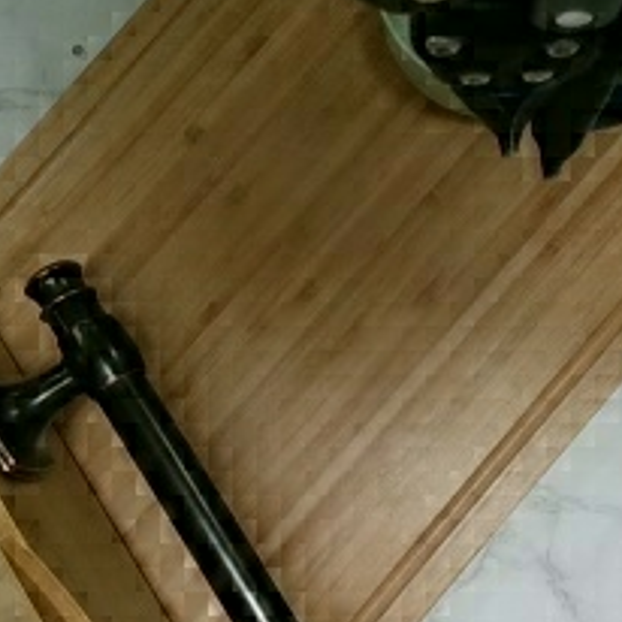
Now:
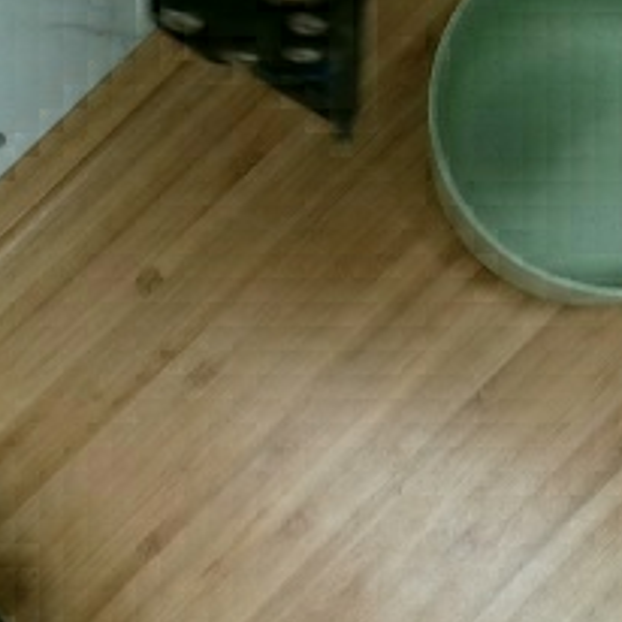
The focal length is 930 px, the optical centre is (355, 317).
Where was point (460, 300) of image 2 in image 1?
[413, 130]
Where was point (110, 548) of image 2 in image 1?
[182, 317]
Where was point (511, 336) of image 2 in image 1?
[451, 149]
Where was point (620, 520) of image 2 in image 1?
[534, 269]
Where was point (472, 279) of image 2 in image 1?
[422, 111]
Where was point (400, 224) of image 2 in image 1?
[367, 78]
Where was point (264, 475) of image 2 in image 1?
[284, 259]
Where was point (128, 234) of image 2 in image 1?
[176, 102]
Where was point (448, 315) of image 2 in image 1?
[405, 138]
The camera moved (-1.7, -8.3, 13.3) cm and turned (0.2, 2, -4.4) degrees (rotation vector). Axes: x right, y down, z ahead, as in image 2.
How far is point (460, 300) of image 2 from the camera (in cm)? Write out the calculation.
Match in image 1: (413, 130)
Lens distortion: small
Without the rotation = (413, 130) rotated by (-0.2, -2, 4.4) degrees = (394, 137)
Disparity in y = 137 - 300 = -163 px
Pixels from centre = 137 - 317 = -180 px
Depth = (focal length · move down - pixels from centre · move ahead) / disparity = (930 · (-8.3) - (-180) · 13.3) / (-163) = (-7719 - (-2394)) / (-163) = -5325 / (-163) = 32.7 cm
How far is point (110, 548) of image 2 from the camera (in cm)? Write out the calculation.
Match in image 1: (182, 317)
Lens distortion: small
Without the rotation = (182, 317) rotated by (-0.2, -2, 4.4) degrees = (149, 306)
Disparity in y = 306 - 548 = -242 px
Pixels from centre = 306 - 317 = -11 px
Depth = (focal length · move down - pixels from centre · move ahead) / disparity = (930 · (-8.3) - (-11) · 13.3) / (-242) = (-7719 - (-146.3)) / (-242) = -7572.7 / (-242) = 31.3 cm
